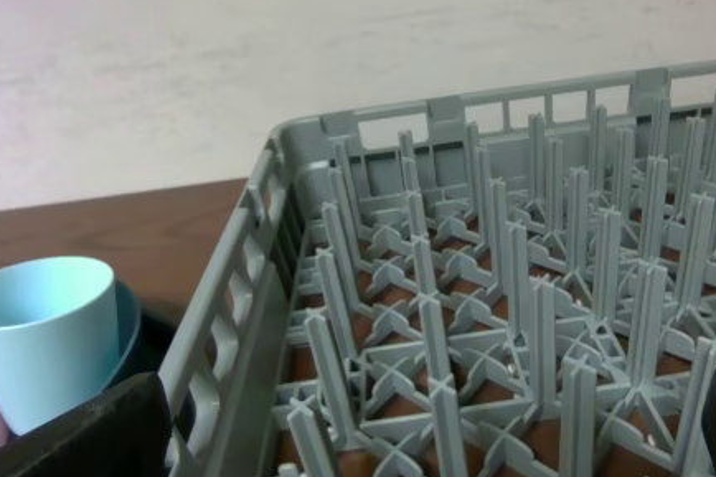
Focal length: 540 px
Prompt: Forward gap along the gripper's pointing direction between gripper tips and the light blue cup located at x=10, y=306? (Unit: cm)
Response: 17.8cm

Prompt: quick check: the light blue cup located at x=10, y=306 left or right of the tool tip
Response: left

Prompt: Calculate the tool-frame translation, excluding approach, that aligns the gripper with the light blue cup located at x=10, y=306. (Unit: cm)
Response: left 23.9cm, down 9.7cm

